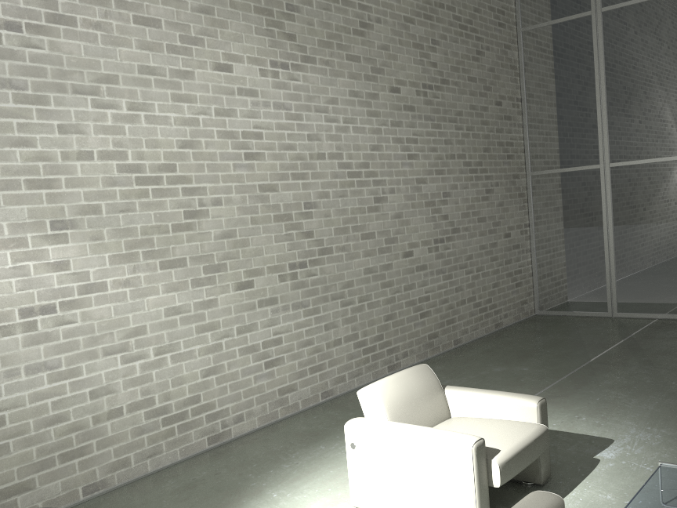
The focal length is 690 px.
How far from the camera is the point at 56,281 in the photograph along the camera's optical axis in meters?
4.38

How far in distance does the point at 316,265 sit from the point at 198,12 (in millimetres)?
2374

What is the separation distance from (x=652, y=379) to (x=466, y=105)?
3.98 metres

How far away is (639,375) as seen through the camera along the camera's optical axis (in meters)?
6.41

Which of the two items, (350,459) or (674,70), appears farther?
(674,70)

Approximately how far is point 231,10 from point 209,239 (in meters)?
1.87

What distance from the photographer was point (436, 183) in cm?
802

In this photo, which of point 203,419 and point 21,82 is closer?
point 21,82

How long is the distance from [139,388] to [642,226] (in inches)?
271

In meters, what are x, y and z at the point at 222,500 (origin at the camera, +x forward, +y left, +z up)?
(4.32, 0.73, -1.55)

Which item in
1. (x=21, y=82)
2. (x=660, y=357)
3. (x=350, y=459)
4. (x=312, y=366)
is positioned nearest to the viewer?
(x=350, y=459)

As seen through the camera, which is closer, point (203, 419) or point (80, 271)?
point (80, 271)

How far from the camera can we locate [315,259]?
6.35 metres

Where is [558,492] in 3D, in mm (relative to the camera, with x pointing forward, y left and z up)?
(4061, -1280, -1392)

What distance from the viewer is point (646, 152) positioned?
29.3 ft

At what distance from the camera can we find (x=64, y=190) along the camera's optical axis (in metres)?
4.45

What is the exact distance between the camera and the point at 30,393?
422 centimetres

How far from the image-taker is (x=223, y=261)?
5.49m

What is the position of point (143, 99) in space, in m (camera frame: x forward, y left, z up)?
(4.94, 1.39, 1.10)

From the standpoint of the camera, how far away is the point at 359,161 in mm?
6905

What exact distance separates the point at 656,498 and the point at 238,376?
3240 millimetres

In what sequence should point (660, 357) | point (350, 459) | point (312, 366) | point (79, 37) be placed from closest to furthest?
1. point (350, 459)
2. point (79, 37)
3. point (312, 366)
4. point (660, 357)

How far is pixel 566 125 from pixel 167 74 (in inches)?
243
